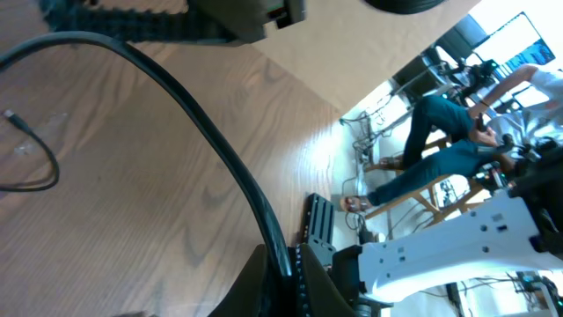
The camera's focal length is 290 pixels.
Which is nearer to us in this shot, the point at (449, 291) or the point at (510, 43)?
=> The point at (449, 291)
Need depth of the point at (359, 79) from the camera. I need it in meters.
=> About 0.79 m
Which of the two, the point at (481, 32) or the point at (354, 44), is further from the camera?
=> The point at (481, 32)
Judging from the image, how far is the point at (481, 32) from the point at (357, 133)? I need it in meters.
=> About 1.66 m
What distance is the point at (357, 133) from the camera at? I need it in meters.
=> About 2.68 m
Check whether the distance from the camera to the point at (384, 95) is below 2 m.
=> No
